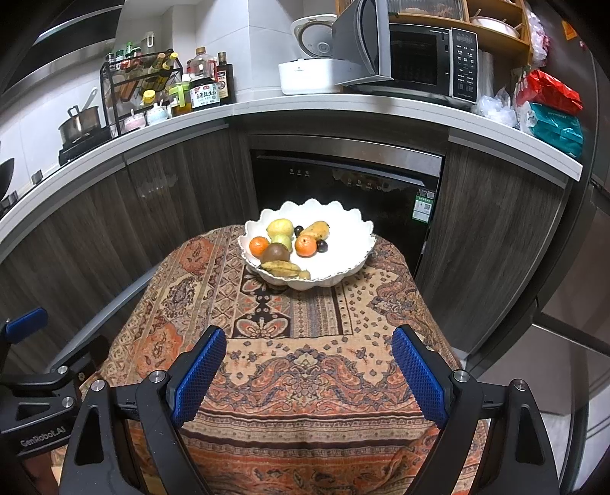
Do you see a mango anywhere? Answer yes or no. -> Yes.
Point to a yellow pear, then give the depth in m. -> (x=280, y=227), 0.532 m
Report the depth value at the rice cooker at (x=308, y=72). -> That's 0.652 m.
When you look at this picture and think about how far things are from the camera, which would you say is nearer, pixel (x=197, y=139) or pixel (x=497, y=197)? -> Pixel (x=497, y=197) is in front.
Does the built-in oven at (x=342, y=182) appear deeper in the image than pixel (x=355, y=240)? Answer yes or no. -> Yes.
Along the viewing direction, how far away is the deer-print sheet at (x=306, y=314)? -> I can't see the deer-print sheet here.
